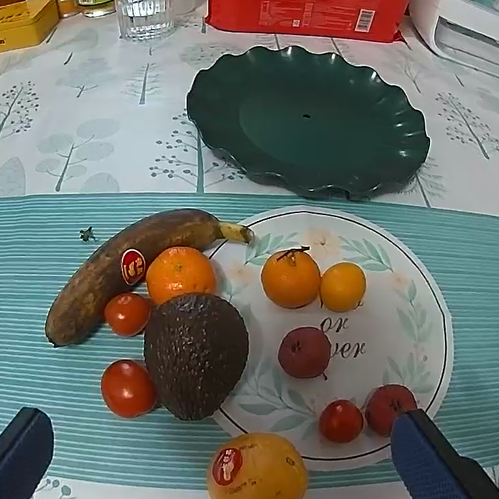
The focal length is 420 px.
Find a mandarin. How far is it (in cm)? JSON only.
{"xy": [181, 275], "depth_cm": 26.3}
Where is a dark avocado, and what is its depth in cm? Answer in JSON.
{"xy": [197, 356], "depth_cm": 22.1}
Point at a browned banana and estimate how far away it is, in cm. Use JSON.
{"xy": [119, 272], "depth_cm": 27.1}
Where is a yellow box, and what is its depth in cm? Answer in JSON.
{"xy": [1, 30], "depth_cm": 46.5}
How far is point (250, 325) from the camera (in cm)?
28.5
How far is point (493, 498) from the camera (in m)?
0.065
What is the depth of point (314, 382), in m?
0.265
